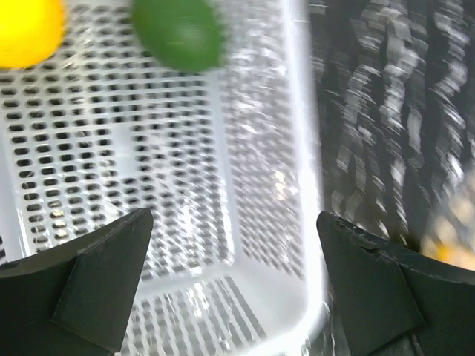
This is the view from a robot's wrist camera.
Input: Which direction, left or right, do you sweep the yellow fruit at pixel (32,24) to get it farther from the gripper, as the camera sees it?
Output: Left
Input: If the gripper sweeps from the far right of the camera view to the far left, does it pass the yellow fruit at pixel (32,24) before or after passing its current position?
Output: After
